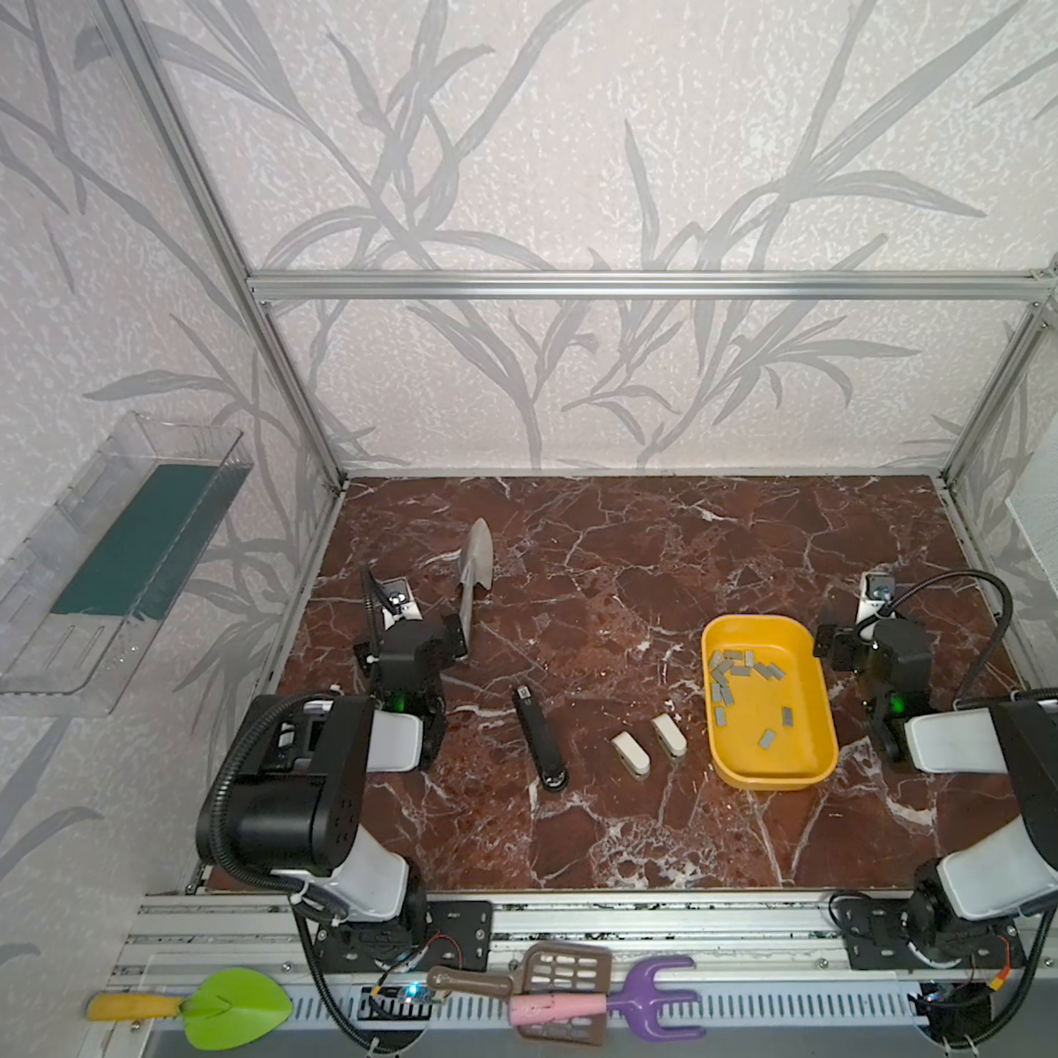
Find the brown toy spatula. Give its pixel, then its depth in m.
(547, 967), 0.739 m
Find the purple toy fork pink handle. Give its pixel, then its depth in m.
(642, 996), 0.699 m
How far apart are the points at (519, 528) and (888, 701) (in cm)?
66.5
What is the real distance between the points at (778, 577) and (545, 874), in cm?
57.7
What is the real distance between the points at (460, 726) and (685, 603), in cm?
39.3
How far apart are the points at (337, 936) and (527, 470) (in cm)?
80.0
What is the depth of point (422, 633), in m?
0.752
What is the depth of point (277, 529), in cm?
110.0
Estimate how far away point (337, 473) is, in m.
1.247
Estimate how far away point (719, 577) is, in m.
1.089
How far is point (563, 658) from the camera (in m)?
0.998
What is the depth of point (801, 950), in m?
0.748
